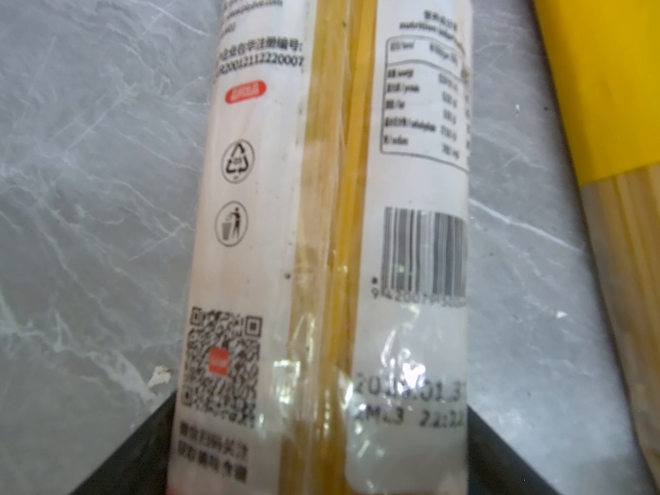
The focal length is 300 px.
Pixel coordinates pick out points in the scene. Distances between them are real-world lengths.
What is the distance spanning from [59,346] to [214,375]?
7.6 centimetres

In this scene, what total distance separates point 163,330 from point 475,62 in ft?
0.472

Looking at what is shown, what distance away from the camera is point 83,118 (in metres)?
0.104

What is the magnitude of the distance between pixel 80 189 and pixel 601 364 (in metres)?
0.188

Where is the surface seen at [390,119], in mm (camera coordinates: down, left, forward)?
(-29, -14, 71)

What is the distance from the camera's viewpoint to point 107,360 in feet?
0.321

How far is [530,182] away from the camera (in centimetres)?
11.0

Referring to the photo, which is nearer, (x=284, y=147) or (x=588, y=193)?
(x=284, y=147)

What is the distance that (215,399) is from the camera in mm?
62

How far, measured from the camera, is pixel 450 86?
7.6cm

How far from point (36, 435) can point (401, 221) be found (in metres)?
0.132

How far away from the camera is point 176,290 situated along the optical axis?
0.101 metres

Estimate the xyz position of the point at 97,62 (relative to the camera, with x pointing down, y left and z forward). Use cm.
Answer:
(-6.6, 8.9, 10.7)

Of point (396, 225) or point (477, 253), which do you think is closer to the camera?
point (396, 225)

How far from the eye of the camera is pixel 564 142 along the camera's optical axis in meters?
0.111

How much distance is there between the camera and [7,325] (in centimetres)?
9.7

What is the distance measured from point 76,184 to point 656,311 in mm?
189

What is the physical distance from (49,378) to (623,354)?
0.618 ft

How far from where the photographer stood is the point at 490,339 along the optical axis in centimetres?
10.4

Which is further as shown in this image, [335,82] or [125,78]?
[125,78]

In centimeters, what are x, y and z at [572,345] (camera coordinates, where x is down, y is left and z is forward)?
(3.0, -8.1, 10.6)
